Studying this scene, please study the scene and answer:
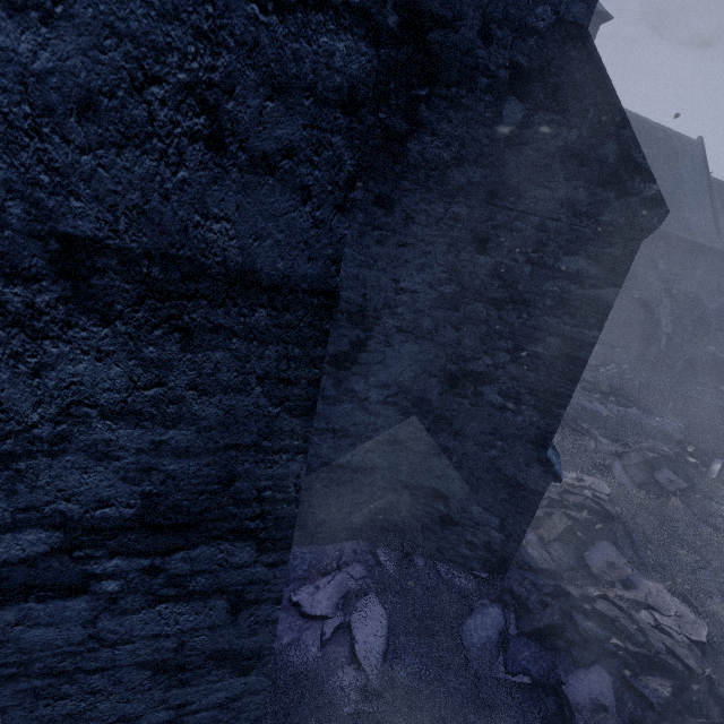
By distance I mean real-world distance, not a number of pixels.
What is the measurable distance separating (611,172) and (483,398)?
8.00 feet

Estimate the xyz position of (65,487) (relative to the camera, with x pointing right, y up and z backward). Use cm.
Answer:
(-95, -40, -116)

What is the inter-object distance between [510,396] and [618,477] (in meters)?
5.91

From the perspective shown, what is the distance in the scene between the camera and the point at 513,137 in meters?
3.38

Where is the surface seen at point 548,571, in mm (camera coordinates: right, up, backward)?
(2568, -2896, -4996)

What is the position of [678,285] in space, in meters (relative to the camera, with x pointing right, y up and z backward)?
(14.82, 3.58, -16.97)

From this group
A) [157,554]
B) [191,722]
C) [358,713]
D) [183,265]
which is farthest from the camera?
[358,713]

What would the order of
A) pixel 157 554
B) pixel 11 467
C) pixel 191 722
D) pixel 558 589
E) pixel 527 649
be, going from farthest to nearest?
pixel 558 589
pixel 527 649
pixel 191 722
pixel 157 554
pixel 11 467

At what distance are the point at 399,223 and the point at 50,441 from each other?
316cm

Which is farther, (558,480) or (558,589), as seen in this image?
(558,589)

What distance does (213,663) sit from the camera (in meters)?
1.74

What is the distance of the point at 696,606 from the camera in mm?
5227

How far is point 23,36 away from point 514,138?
367 centimetres

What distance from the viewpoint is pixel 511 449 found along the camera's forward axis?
13.8 ft

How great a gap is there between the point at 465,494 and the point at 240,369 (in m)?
4.20

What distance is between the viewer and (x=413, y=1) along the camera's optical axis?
2.80 metres

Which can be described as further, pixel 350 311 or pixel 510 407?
pixel 510 407

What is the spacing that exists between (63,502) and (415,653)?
157 inches

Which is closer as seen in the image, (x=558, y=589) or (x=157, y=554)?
(x=157, y=554)

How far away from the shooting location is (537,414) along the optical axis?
401 centimetres

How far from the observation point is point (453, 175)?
11.2 ft

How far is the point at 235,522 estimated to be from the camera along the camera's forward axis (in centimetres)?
140

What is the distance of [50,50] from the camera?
2.43 ft
